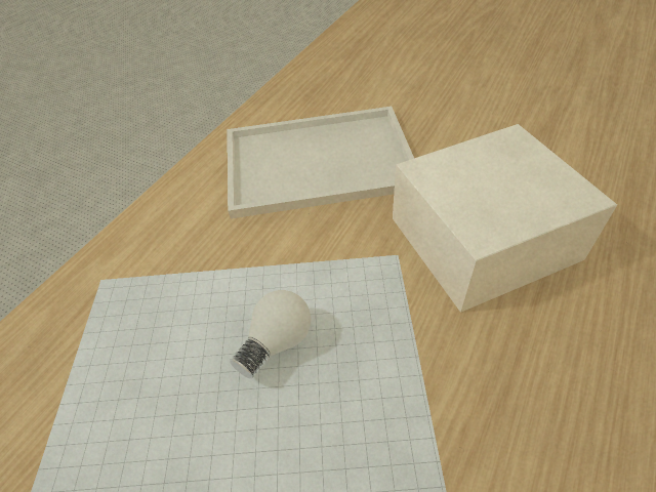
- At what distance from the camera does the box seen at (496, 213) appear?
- 41.5 centimeters
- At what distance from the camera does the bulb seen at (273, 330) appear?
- 39.4 centimeters
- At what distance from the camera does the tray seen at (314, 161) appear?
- 60.4 centimeters
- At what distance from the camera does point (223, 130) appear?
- 66.7 centimeters
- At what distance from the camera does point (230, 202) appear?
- 54.7 centimeters
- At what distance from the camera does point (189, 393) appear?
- 40.9 centimeters
